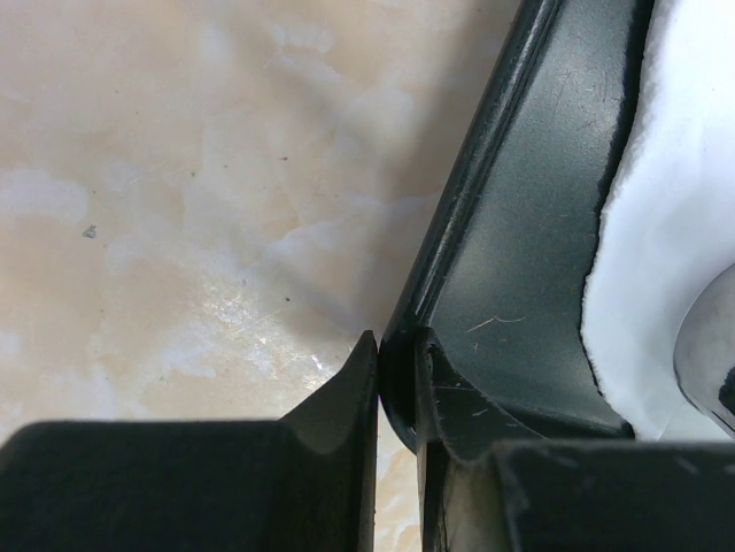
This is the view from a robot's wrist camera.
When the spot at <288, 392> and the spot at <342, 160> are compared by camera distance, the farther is the spot at <288, 392>.
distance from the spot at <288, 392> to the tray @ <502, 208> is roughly 8.8 cm
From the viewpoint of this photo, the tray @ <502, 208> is 14.3 cm away.
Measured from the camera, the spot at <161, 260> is 14.3 cm away.
